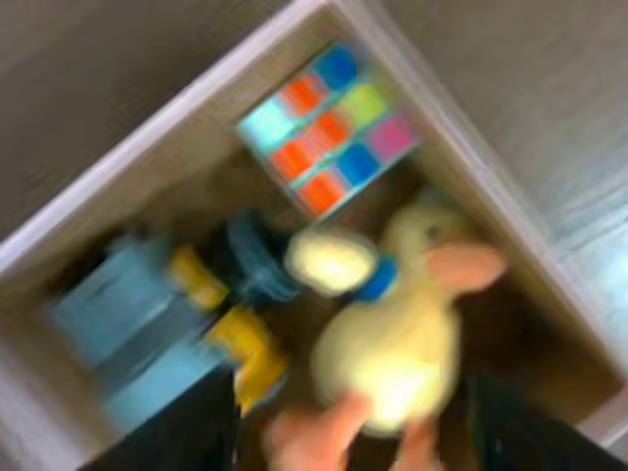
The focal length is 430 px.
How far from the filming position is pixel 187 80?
0.813 ft

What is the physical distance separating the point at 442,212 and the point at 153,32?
0.190m

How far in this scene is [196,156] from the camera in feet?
0.649

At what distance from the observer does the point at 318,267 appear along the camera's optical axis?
187 mm

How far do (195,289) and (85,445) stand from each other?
7.4 centimetres

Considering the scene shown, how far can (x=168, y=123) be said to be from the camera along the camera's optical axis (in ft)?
0.503

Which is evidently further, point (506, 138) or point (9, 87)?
point (9, 87)

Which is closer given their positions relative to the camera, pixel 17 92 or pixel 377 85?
pixel 377 85

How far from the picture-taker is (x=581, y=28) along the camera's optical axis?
22.2cm

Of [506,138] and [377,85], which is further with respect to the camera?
[506,138]

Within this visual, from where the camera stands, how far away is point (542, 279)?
148 mm

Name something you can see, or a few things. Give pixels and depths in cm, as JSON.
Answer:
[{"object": "blue-and-yellow toy truck", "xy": [152, 332], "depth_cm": 18.6}, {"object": "colour cube", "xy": [327, 124], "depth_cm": 18.4}, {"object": "yellow plush duck", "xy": [394, 326], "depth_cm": 18.1}]

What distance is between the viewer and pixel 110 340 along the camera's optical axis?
0.628ft

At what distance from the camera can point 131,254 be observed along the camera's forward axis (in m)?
0.191

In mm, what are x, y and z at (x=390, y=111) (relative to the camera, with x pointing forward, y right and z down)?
(180, 33, -53)

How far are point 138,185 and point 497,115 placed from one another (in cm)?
18.8

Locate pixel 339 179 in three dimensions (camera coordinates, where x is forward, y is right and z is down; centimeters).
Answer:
(18.5, 1.1, -2.4)
